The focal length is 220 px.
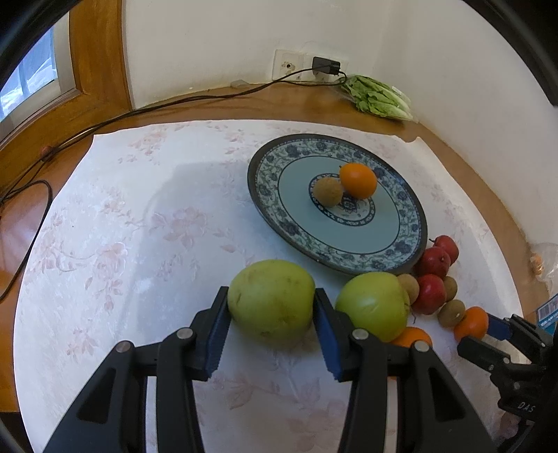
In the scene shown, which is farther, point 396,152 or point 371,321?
point 396,152

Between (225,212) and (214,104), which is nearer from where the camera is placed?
(225,212)

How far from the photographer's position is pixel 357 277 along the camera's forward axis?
0.361 feet

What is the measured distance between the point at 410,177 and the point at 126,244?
32.7 centimetres

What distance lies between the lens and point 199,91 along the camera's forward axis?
34.8 cm

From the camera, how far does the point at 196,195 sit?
0.554 ft

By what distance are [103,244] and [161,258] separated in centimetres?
5.7

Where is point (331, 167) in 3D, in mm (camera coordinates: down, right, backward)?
(-76, 65, -211)

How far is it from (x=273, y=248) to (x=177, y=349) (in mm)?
98

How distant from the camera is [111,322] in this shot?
0.334ft

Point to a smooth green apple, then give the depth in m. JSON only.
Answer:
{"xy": [271, 302], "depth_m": 0.091}

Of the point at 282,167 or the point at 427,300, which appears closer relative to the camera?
the point at 427,300

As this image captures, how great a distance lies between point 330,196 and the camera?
16.7 cm

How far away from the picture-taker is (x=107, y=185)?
16.4 cm

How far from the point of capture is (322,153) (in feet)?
0.723

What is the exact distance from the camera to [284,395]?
0.318 ft

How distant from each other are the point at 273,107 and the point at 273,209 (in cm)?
25.9

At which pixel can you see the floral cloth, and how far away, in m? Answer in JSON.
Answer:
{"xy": [140, 216], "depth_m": 0.149}

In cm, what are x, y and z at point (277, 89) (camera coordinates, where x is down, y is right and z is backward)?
(-32.9, 1.5, -38.5)
